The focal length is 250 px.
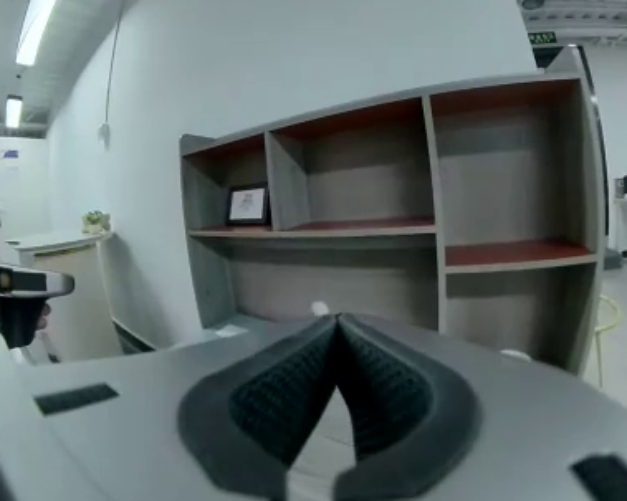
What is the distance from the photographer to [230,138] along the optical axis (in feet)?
1.701

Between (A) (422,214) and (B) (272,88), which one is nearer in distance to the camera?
(A) (422,214)

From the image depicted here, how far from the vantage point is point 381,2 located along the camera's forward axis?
396 mm

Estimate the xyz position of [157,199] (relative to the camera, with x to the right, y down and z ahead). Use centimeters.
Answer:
(-67.0, -19.4, 98.0)

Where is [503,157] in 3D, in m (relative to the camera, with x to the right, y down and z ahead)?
(0.357, -0.160, 0.369)

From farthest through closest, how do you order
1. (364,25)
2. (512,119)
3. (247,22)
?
(247,22)
(364,25)
(512,119)

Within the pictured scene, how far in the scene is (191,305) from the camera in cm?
99.5

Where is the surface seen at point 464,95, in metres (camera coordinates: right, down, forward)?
(0.235, -0.234, 0.297)

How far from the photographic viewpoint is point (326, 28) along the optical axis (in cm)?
47.7

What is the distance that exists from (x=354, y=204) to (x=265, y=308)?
1.349ft

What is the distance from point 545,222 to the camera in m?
0.358

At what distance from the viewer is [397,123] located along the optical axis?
0.440 meters

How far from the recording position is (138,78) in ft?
3.149

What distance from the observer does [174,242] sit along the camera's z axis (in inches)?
38.12

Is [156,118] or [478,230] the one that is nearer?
[478,230]

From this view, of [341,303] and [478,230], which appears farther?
[341,303]

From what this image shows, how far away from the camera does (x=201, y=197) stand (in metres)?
0.680

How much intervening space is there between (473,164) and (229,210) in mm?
637

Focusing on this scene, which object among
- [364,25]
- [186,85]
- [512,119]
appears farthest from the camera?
[186,85]

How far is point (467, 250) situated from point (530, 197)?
0.160 m

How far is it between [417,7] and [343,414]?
88.4cm

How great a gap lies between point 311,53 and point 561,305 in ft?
2.700

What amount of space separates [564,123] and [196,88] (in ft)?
3.489
